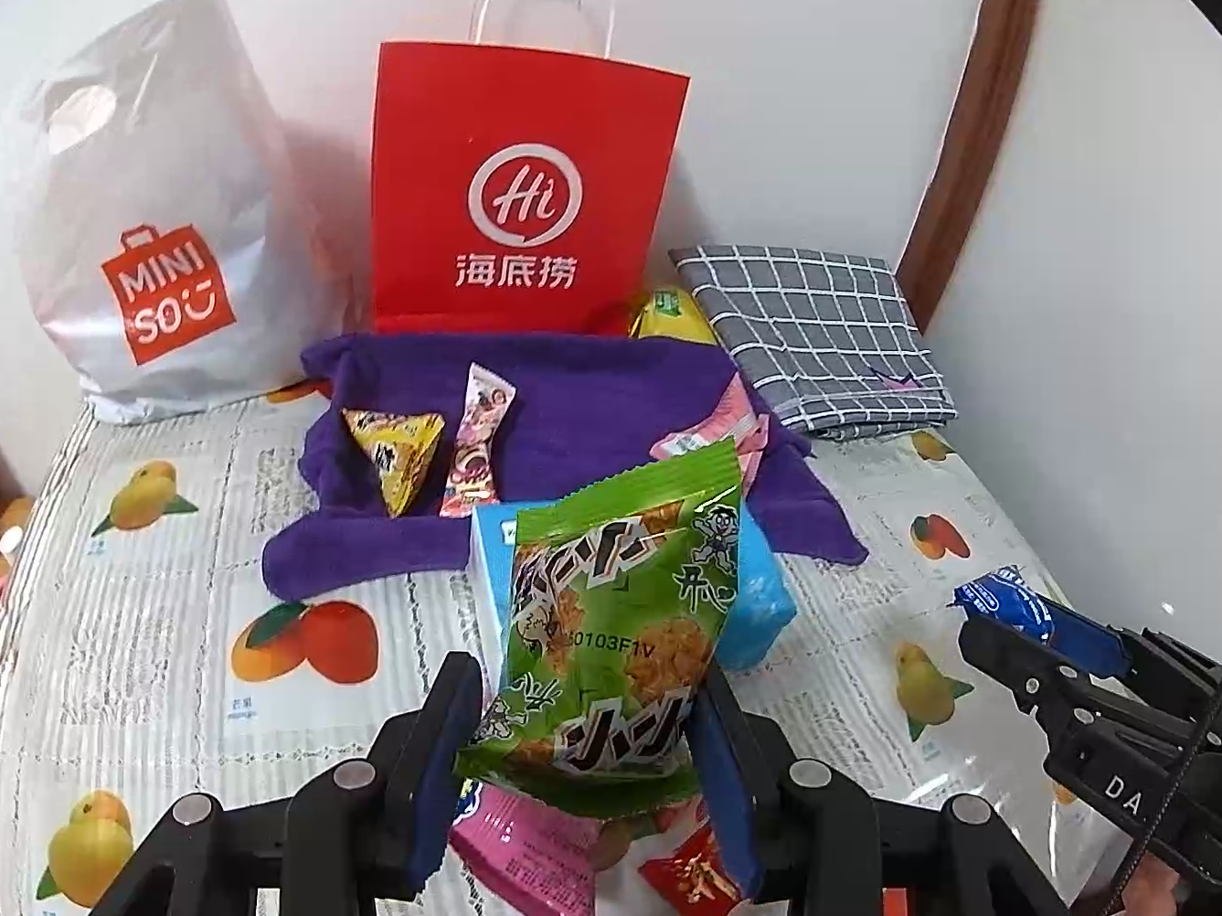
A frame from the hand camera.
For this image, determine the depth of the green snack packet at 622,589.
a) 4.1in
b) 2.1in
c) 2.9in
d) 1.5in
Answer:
a)
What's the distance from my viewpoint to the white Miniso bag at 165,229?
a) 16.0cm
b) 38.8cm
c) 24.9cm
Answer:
c)
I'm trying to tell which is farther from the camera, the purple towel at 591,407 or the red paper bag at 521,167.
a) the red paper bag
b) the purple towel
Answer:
b)
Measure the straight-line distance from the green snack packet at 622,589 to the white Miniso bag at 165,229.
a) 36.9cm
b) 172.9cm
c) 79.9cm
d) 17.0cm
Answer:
a)
